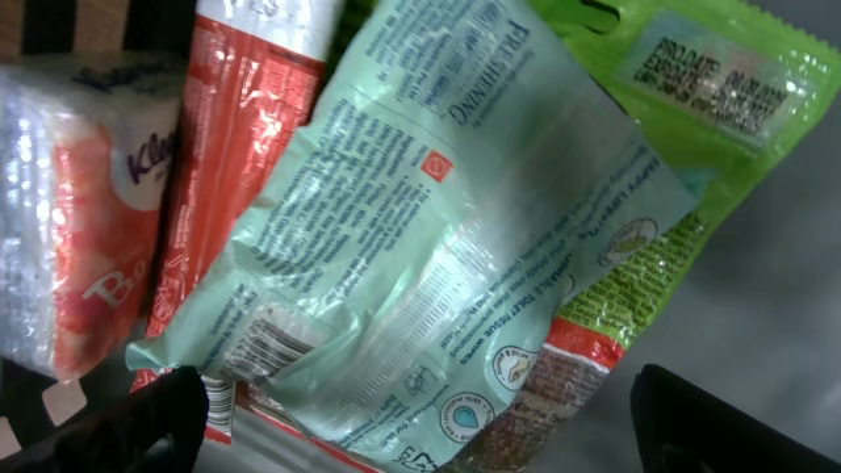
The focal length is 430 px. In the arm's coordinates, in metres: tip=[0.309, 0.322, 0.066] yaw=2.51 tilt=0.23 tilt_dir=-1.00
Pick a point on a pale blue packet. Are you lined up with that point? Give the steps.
Pale blue packet: pixel (471, 185)
Going straight down, the gripper lands at: (418, 384)
Error right in the picture ≈ 0.009 m
Error up in the picture ≈ 0.044 m
Picture right, in the arm's axes = (cos(yaw), sin(yaw)) = (cos(2.51), sin(2.51)) = (-0.807, 0.590)
Picture up, in the arm's axes = (-sin(yaw), cos(yaw)) = (-0.590, -0.807)
Move = error right * picture right + error up * picture up = 0.009 * (-0.807, 0.590) + 0.044 * (-0.590, -0.807) = (-0.033, -0.030) m
Goal = tip + move = (0.309, 0.322) + (-0.033, -0.030) = (0.276, 0.292) m
Distance to move = sqrt((-0.033)^2 + (-0.030)^2) = 0.045 m
Lined up (within 0.02 m)? 0.045 >= 0.02, so no
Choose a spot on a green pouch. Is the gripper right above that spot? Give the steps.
Green pouch: pixel (723, 78)
Going straight down, the gripper lands at: (418, 384)
Error right in the picture ≈ 0.061 m
Error up in the picture ≈ 0.066 m
Picture right, in the arm's axes = (cos(yaw), sin(yaw)) = (cos(2.51), sin(2.51)) = (-0.807, 0.590)
Picture up, in the arm's axes = (-sin(yaw), cos(yaw)) = (-0.590, -0.807)
Move = error right * picture right + error up * picture up = 0.061 * (-0.807, 0.590) + 0.066 * (-0.590, -0.807) = (-0.088, -0.017) m
Goal = tip + move = (0.309, 0.322) + (-0.088, -0.017) = (0.221, 0.305) m
Distance to move = sqrt((-0.088)^2 + (-0.017)^2) = 0.090 m
Lined up (within 0.02 m)? 0.090 >= 0.02, so no
